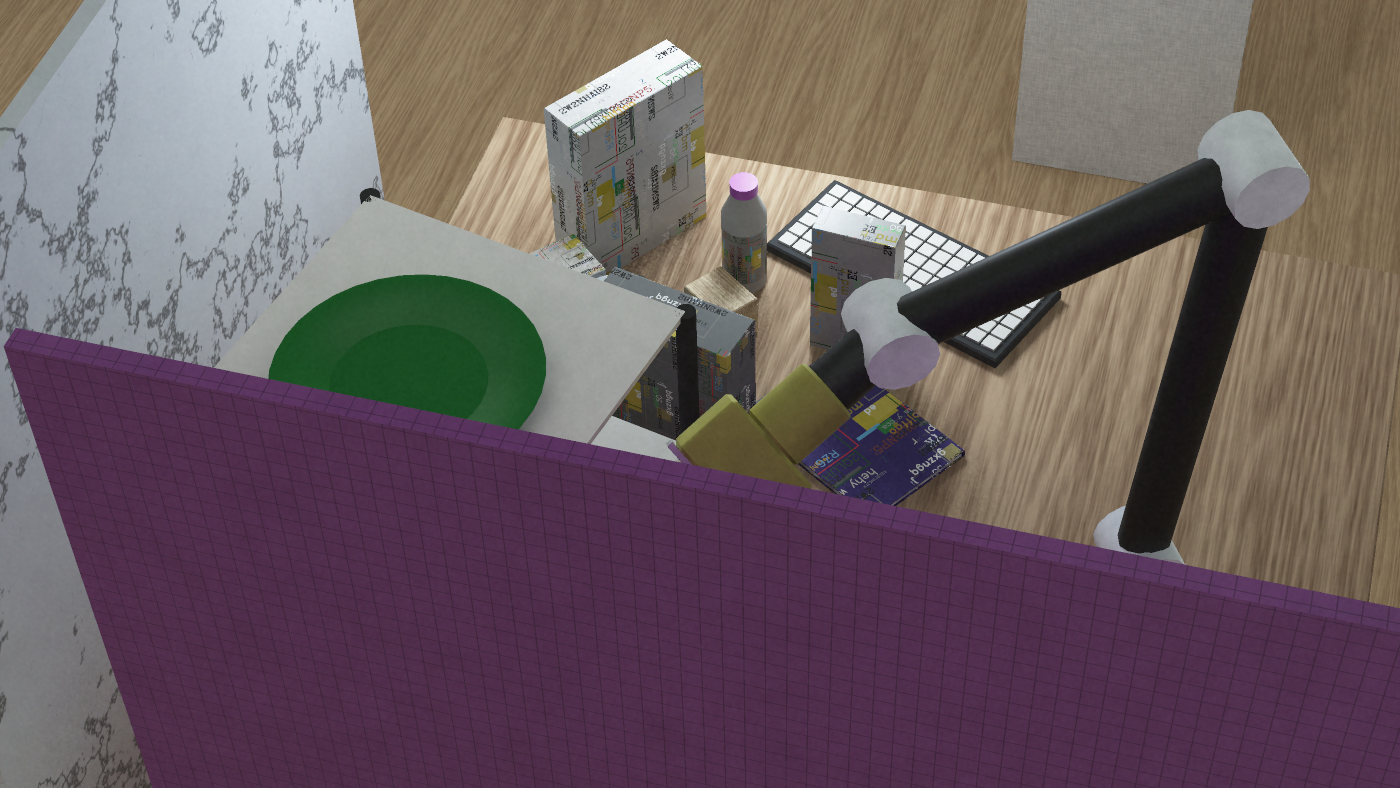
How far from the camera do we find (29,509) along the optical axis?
7.449ft

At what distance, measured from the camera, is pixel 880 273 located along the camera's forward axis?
248.8cm

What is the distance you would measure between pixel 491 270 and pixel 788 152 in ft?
6.137

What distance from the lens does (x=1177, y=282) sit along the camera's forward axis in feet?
8.717

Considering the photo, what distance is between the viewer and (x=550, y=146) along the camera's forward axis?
2.573m

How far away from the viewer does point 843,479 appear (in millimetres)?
2465

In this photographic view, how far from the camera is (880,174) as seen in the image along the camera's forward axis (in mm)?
3951

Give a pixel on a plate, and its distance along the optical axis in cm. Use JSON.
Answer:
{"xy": [420, 349], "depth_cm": 210.3}

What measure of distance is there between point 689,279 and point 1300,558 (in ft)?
2.372

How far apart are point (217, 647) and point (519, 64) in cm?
225.3

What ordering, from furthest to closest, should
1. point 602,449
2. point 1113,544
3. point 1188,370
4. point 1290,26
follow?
point 1290,26, point 1113,544, point 1188,370, point 602,449

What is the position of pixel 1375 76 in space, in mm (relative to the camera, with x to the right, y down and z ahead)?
(1132, -532, 4088)

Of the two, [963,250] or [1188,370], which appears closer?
[1188,370]

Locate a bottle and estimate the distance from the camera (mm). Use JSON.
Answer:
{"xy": [745, 233], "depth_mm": 2593}

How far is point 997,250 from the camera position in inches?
106.16

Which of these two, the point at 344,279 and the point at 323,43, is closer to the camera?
the point at 344,279

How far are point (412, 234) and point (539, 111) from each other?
189.6 centimetres

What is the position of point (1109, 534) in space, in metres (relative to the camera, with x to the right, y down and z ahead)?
(0.381, 0.131, 2.268)

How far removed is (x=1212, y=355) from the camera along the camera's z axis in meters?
2.050
